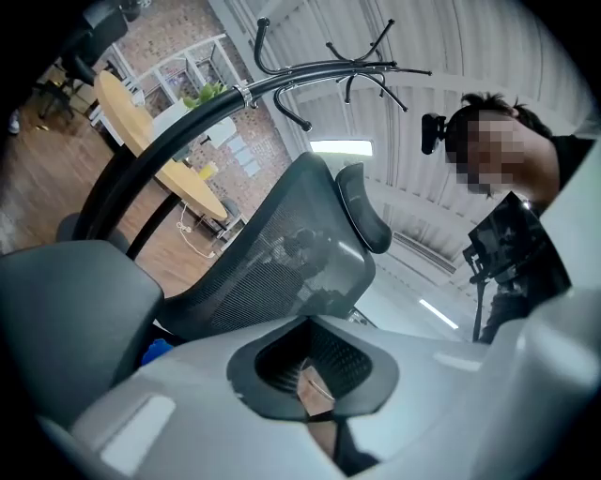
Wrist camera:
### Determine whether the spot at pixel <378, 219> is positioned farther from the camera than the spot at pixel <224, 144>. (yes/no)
no

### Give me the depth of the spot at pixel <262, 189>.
around 2.80 m

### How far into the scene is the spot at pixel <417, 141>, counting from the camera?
around 1.27 m

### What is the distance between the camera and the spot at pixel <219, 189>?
around 2.27 m

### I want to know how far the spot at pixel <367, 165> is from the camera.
around 2.16 m

